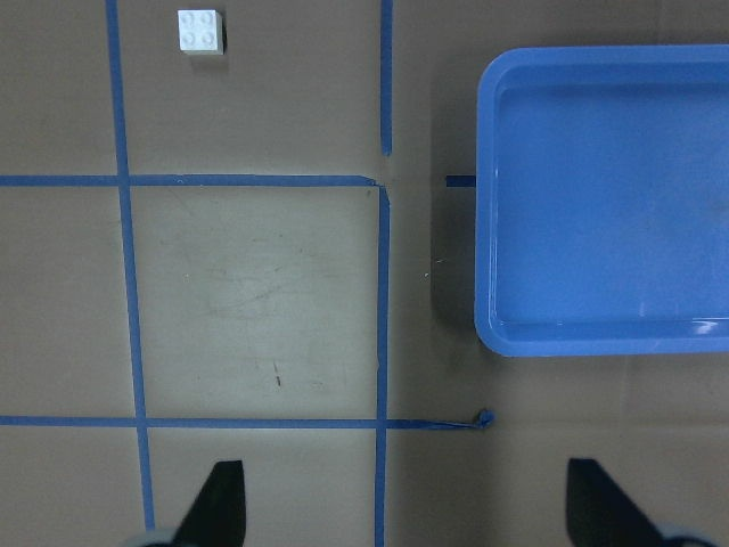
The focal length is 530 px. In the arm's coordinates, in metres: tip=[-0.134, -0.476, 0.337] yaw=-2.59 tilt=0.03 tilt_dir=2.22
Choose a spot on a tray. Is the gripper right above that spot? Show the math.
Tray: pixel (604, 204)
Where the gripper would land: (382, 284)
Error right in the image ≈ 0.207 m
Error up in the image ≈ 0.071 m
Image right, in the arm's axes = (cos(yaw), sin(yaw)) = (cos(-2.59), sin(-2.59)) = (-0.852, -0.524)
Image up, in the arm's axes = (-sin(yaw), cos(yaw)) = (0.524, -0.852)
Move = error right × image right + error up × image up = 0.207 × (-0.852, -0.524) + 0.071 × (0.524, -0.852) = (-0.139, -0.169) m
New position = tip + move = (-0.134, -0.476) + (-0.139, -0.169) = (-0.273, -0.645) m
Length of the move = √((-0.139)² + (-0.169)²) = 0.219 m
Lined up (within 0.02 m)? 0.219 ≥ 0.02, so no
